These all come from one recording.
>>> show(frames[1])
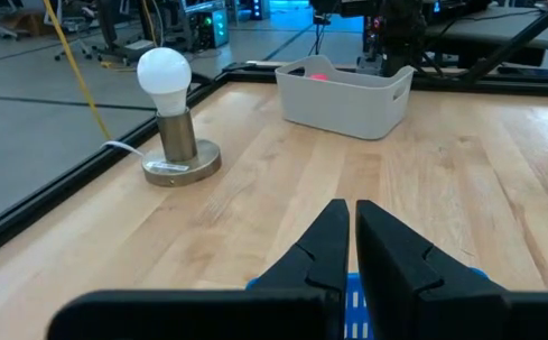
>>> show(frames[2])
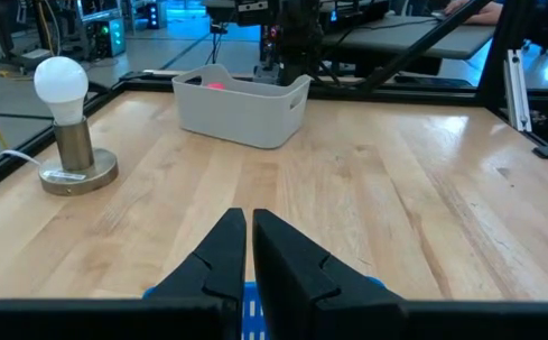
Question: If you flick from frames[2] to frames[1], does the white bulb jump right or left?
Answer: right

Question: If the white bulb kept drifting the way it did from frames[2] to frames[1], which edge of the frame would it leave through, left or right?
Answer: right

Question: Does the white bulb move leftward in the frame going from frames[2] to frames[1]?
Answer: no

